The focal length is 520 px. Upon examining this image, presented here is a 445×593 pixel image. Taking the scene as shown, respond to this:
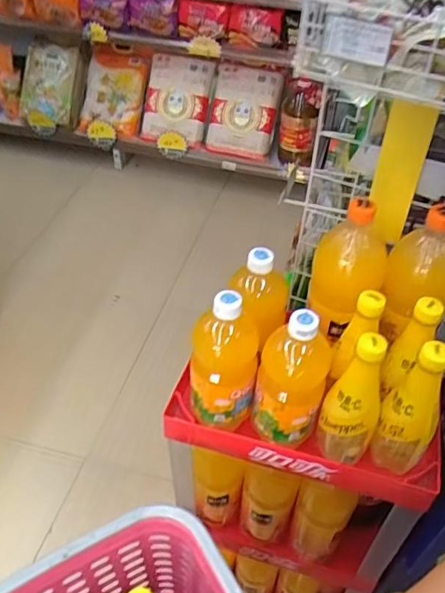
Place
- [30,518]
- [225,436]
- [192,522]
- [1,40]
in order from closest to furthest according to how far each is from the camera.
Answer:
1. [192,522]
2. [225,436]
3. [30,518]
4. [1,40]

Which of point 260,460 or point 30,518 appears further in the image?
point 30,518

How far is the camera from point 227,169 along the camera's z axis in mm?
2259

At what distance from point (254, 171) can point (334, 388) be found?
1786mm

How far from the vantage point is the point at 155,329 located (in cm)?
192.3

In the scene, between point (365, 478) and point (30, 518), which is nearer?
point (365, 478)

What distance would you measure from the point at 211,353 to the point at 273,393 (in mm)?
83

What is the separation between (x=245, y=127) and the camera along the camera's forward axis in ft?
7.129

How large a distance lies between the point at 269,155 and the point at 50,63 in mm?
961

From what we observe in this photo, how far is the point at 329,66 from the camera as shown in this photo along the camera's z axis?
1.593ft

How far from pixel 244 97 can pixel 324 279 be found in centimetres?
170.4

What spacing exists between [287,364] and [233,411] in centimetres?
11.5

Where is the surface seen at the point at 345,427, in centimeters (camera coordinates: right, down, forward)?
(13.9, 14.8, 57.9)

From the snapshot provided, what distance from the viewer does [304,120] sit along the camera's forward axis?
2023mm

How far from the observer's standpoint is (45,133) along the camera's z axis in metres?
2.296

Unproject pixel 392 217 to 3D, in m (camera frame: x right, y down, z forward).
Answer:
(0.251, -0.116, 0.762)

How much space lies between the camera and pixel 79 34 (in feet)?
6.751

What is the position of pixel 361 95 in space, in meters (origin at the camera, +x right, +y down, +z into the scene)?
(0.130, -0.187, 0.486)

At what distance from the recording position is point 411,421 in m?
0.558

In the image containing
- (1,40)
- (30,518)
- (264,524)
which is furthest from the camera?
(1,40)

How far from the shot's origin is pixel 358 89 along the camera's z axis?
48.3 cm

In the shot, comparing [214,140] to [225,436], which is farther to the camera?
[214,140]

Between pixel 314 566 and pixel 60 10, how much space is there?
2.031 metres
